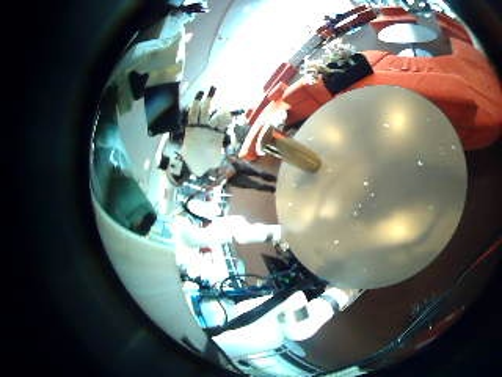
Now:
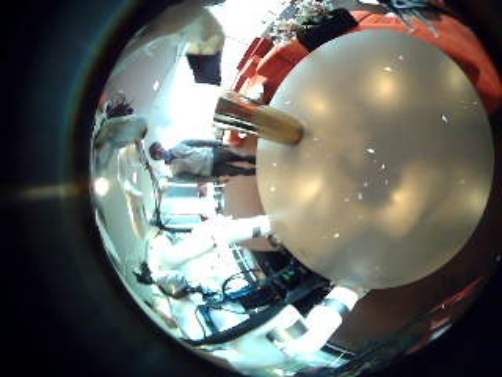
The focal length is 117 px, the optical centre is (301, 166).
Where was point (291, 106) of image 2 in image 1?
[313, 142]
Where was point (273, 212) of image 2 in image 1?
[286, 223]
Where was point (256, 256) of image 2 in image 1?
[263, 260]
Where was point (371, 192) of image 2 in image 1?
[364, 213]
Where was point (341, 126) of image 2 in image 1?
[349, 165]
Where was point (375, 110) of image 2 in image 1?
[374, 157]
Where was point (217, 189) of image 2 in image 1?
[223, 198]
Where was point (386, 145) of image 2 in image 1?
[378, 182]
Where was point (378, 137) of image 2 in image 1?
[373, 176]
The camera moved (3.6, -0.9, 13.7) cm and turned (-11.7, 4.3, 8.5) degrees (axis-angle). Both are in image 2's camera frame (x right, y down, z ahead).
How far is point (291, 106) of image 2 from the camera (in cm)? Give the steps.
Same point in image 1: (313, 142)
Lens distortion: small
Without the rotation = (313, 142) rotated by (11.7, -4.3, -8.5) degrees = (299, 115)
Disparity in y = 115 - 106 = 9 px, too small to triangulate
Depth by eye ~ 46.4 cm
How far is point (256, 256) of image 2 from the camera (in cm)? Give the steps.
Same point in image 1: (263, 260)
Lens distortion: too large to triangulate
Depth by eye ~ 43.5 cm
